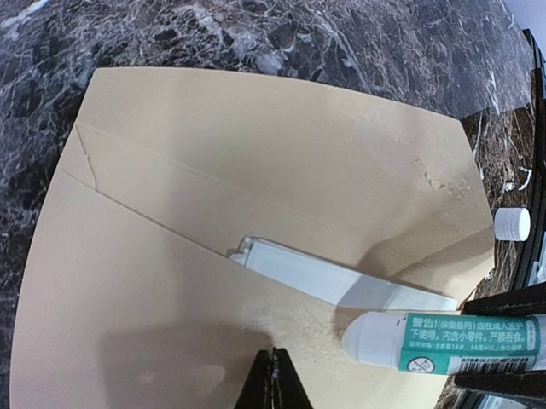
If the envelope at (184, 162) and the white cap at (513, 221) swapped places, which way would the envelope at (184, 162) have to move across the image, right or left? right
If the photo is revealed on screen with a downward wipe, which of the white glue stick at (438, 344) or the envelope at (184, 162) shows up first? the envelope
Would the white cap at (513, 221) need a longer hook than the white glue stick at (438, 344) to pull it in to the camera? yes
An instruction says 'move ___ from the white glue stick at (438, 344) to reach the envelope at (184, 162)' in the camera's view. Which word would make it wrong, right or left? right
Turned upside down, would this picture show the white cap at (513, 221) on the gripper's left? yes
